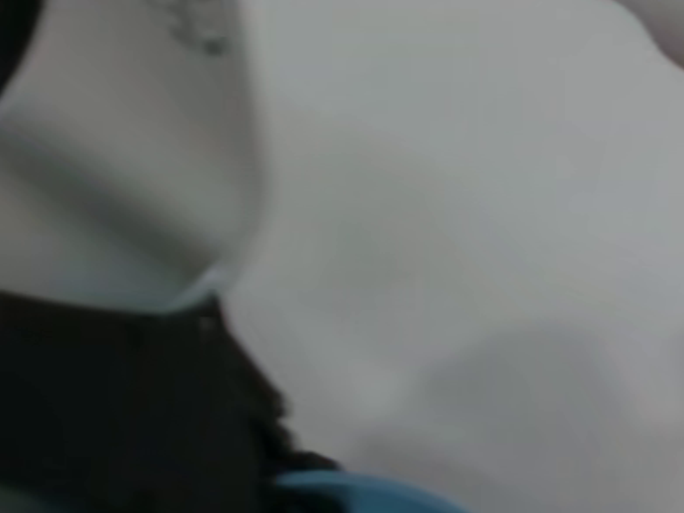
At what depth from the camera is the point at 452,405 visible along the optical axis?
40.7 centimetres

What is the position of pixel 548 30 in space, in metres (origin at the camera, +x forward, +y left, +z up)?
(0.498, -0.098, 0.107)

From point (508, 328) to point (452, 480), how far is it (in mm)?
65

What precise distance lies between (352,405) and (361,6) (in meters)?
0.226

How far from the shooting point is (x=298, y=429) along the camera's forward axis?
0.419 m

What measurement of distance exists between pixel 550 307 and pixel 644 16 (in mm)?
157

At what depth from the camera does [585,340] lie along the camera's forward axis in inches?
16.04

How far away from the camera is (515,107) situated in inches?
18.86

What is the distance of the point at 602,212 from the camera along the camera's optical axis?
0.436 meters

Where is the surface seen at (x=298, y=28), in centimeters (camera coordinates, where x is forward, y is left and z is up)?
(54.8, 2.3, 11.9)

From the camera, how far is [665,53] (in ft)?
1.628

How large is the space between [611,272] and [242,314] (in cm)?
15.5

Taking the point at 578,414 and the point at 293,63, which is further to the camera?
the point at 293,63

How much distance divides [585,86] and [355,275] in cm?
13.5

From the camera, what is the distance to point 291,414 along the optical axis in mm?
424

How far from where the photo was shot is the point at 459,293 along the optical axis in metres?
0.434

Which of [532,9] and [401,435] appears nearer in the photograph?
[401,435]

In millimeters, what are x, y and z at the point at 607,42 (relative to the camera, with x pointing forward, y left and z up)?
(483, -122, 98)

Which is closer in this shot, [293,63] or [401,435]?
[401,435]

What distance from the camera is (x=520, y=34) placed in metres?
0.501

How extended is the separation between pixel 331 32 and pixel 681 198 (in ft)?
0.663
